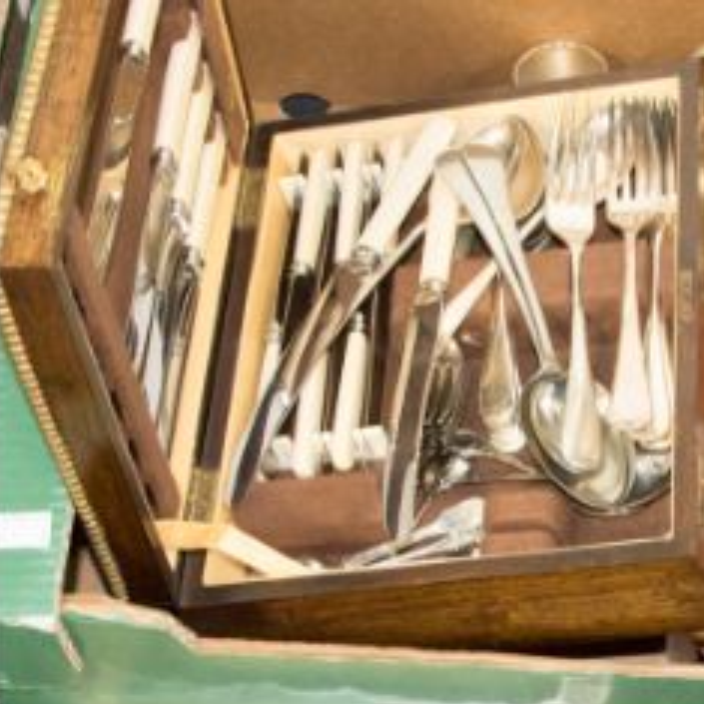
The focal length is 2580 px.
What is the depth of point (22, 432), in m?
1.138
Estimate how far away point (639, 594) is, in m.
1.175
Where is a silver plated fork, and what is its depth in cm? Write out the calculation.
Pixel: (576, 235)
Edge pixels: (567, 100), (582, 471)
Apparent size = sqrt((582 - 567)^2 + (471 - 100)^2) = 371 px
Actual size ≈ 18.6 cm
Distance from the camera = focal length * actual size / apparent size = 2580 * 18.6 / 371 = 129.3 cm
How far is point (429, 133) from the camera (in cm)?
131.3
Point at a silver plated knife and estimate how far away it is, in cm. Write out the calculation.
Pixel: (343, 298)
Edge pixels: (232, 501), (447, 118)
Apparent size = sqrt((447 - 232)^2 + (501 - 118)^2) = 439 px
Actual size ≈ 21.7 cm
Distance from the camera = focal length * actual size / apparent size = 2580 * 21.7 / 439 = 127.5 cm
